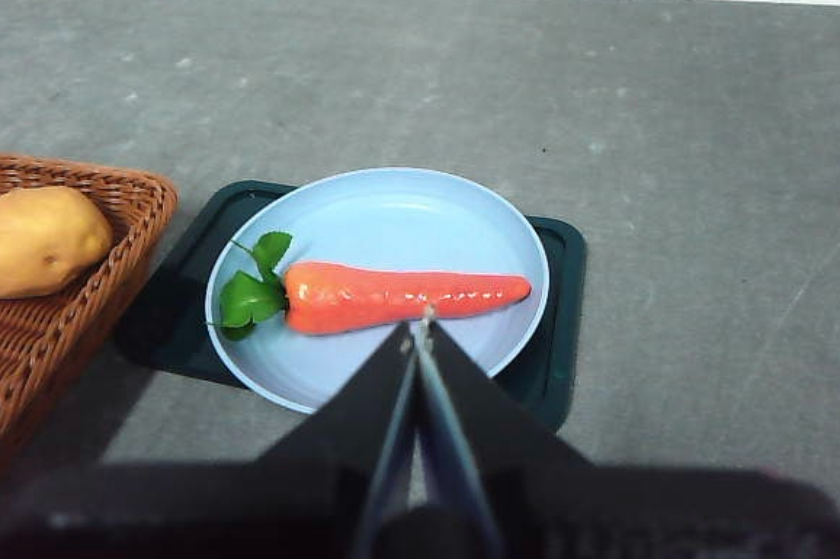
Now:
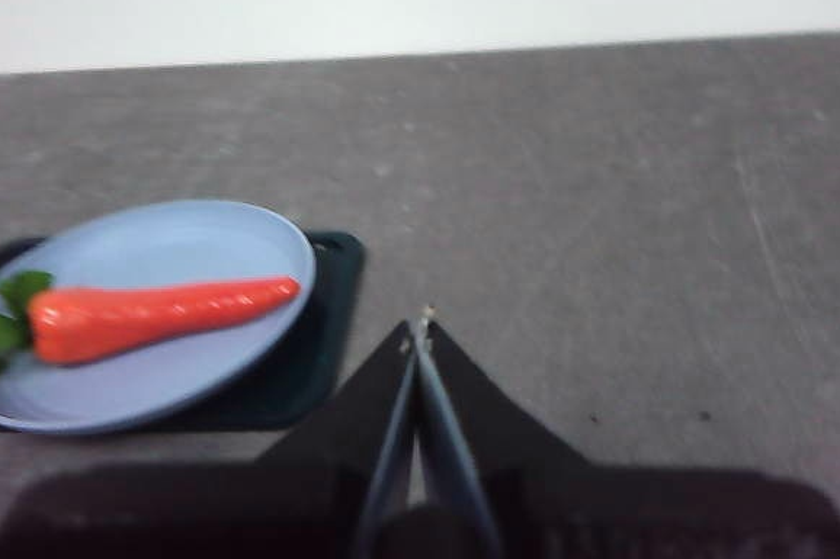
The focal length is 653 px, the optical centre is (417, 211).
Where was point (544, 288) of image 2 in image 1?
[792, 324]
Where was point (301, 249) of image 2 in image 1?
[530, 244]
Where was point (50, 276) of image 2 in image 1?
[291, 239]
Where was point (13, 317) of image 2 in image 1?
[263, 280]
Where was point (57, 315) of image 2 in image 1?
[309, 291]
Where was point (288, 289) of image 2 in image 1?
[520, 290]
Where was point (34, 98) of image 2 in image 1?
[231, 11]
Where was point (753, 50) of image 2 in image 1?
out of view
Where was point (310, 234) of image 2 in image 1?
[532, 223]
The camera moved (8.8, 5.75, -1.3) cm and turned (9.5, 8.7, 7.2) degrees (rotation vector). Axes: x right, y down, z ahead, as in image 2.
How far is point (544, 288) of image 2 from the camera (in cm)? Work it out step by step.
Same point in image 1: (792, 324)
Lens distortion: small
Without the rotation = (792, 324) rotated by (-9.5, -8.7, -7.2) degrees = (698, 386)
Parallax in x = 698 - 544 = 154 px
Pixels from centre = 698 - 417 = 281 px
Depth = (focal length · move right - pixels from centre · move ahead) / parallax = (653 · 8.8 - 281 · (-1.3)) / 154 = (5746.4 - (-365.3)) / 154 = 6111.7 / 154 = 39.7 cm
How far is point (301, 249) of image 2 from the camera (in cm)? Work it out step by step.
Same point in image 1: (530, 244)
Lens distortion: small
Without the rotation = (530, 244) rotated by (-9.5, -8.7, -7.2) degrees = (441, 345)
Parallax in x = 441 - 301 = 140 px
Pixels from centre = 441 - 417 = 24 px
Depth = (focal length · move right - pixels from centre · move ahead) / parallax = (653 · 8.8 - 24 · (-1.3)) / 140 = (5746.4 - (-31.2)) / 140 = 5777.6 / 140 = 41.3 cm
